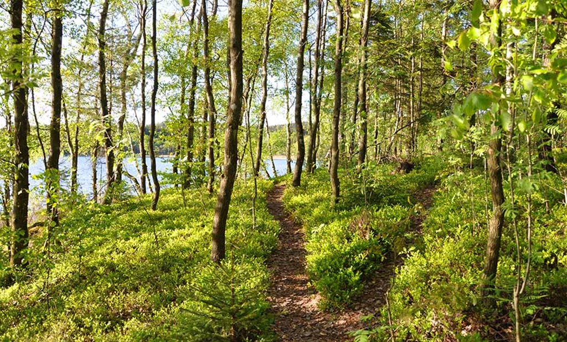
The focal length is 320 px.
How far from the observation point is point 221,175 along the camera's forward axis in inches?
308

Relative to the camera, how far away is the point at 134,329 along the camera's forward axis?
6.02 m

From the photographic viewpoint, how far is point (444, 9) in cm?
1717

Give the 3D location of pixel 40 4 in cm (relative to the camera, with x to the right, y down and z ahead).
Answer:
(-683, -470, 899)

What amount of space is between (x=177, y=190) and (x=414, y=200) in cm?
1323

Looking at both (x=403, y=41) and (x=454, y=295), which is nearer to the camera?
(x=454, y=295)

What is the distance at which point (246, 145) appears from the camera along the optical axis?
38.5 feet

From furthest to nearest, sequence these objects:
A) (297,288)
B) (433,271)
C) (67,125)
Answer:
(67,125)
(297,288)
(433,271)

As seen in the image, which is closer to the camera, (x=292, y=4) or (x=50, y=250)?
(x=50, y=250)

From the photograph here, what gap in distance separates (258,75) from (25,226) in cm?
1563

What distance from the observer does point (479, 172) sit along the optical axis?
33.2 ft

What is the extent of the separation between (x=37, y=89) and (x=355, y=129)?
14.9m

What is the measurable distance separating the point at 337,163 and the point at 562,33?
7.45 metres

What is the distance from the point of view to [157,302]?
707 centimetres

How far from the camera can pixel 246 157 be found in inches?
827

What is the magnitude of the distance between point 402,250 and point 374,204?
3.08 meters

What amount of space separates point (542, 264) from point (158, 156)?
1595 centimetres

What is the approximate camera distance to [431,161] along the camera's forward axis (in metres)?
15.3

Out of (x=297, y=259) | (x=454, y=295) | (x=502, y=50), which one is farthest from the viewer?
(x=297, y=259)

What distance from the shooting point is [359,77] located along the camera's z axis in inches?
443

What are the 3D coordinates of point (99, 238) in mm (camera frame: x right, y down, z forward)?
(-6516, 2401, 11312)

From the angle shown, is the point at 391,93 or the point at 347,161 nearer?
the point at 347,161

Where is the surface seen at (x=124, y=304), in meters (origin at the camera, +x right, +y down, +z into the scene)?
(-3.57, 2.99, 7.17)
